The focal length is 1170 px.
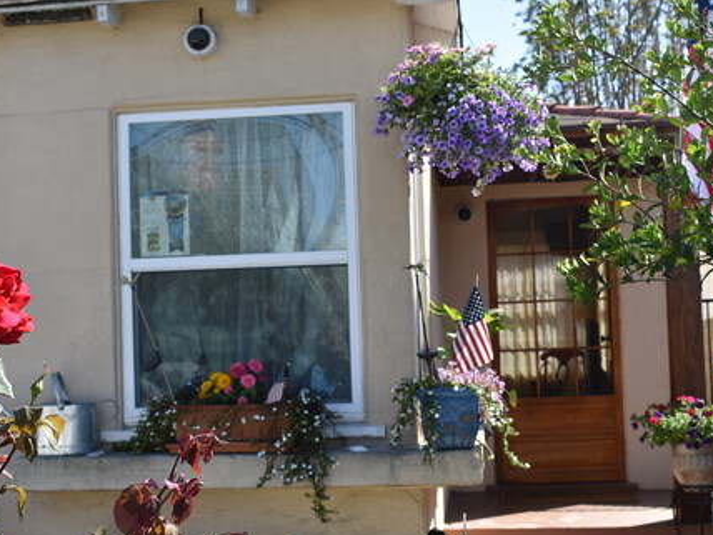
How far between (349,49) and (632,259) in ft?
6.75

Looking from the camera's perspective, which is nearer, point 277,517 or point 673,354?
point 277,517

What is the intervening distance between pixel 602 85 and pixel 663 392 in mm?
10755

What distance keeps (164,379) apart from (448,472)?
1.57 meters

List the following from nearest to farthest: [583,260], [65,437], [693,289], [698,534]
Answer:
[583,260] < [65,437] < [698,534] < [693,289]

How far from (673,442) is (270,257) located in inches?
128

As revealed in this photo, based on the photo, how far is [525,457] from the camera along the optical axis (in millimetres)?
10078

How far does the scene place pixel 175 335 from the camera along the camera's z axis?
19.9ft

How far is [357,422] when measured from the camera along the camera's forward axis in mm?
5860

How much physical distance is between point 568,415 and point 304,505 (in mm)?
4765

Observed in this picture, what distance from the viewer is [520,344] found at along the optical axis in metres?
10.3

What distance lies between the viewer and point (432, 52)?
567 cm

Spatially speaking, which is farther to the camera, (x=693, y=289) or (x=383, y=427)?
(x=693, y=289)

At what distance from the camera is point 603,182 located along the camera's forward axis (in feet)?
16.2

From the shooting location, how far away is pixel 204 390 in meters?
5.79

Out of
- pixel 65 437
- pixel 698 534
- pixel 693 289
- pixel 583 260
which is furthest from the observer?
pixel 693 289

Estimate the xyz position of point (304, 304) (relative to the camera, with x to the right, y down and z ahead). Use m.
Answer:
(-0.27, 0.19, 6.01)

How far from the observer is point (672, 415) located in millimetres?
7863

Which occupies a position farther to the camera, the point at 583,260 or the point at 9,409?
the point at 9,409

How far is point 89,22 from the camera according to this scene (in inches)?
242

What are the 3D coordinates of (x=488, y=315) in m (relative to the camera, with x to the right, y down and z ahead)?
(0.69, 0.25, 6.15)

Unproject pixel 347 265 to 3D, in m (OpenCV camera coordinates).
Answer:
(-0.05, -0.01, 5.97)

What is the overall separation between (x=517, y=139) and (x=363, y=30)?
0.99m
